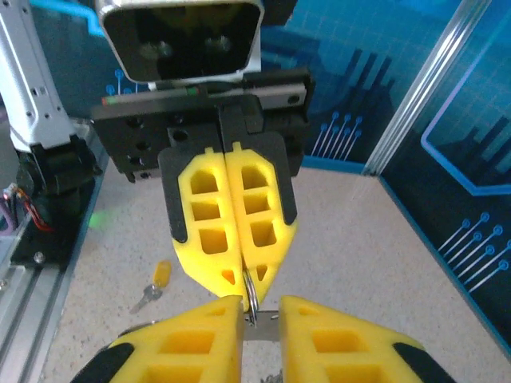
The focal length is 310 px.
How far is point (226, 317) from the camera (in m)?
0.076
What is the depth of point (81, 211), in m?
0.506
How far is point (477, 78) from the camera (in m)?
0.688
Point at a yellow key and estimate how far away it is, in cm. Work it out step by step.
Position in the image: (164, 267)
Edge pixels: (159, 287), (165, 260)
Span in the image = sqrt((165 - 159)^2 + (287 - 260)^2) = 28 px
Actual span ≈ 4.4 cm
Depth = focal length * actual span / span in the image = 310 * 4.4 / 28 = 48.7 cm
